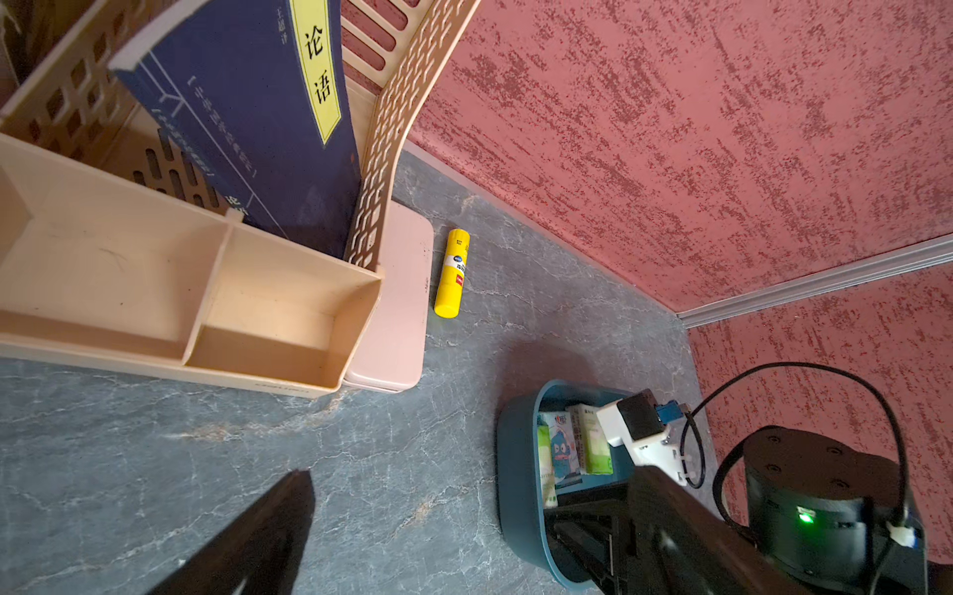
What lateral correction lines the TCP up with the yellow tube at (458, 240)? Reply in plain English.
1.6 cm left, roughly.
how much further does the gripper need to advance to be level with the yellow tube
Reply in plain English.
Estimated 29.7 cm.
